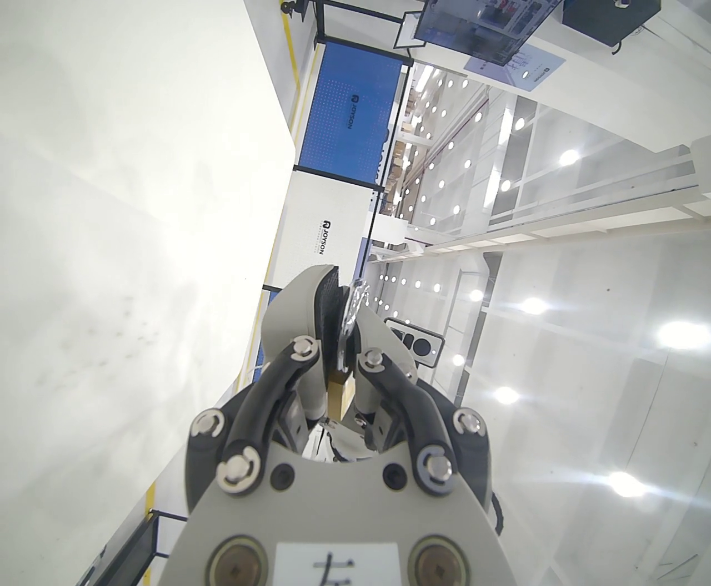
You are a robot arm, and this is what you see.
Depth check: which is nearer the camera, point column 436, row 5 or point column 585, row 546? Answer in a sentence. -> Of the two, point column 436, row 5 and point column 585, row 546, the one nearest the camera is point column 436, row 5.
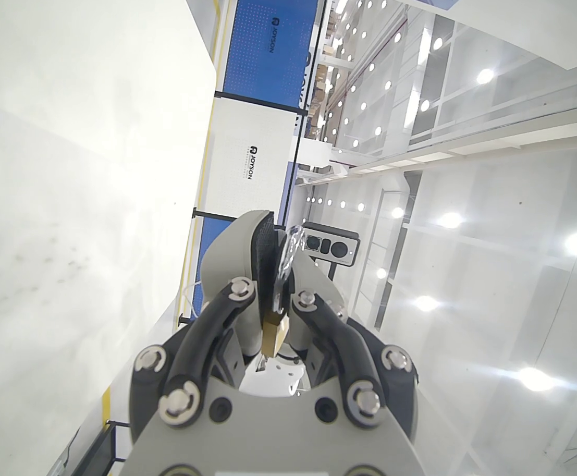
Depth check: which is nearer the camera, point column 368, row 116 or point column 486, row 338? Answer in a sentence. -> Of the two, point column 368, row 116 and point column 486, row 338, the one nearest the camera is point column 486, row 338.
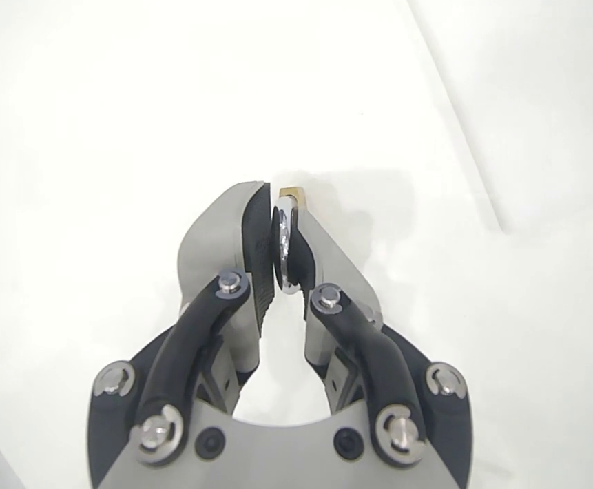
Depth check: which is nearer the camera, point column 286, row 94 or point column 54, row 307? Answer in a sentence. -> Of the two, point column 286, row 94 and point column 54, row 307, the one nearest the camera is point column 286, row 94.
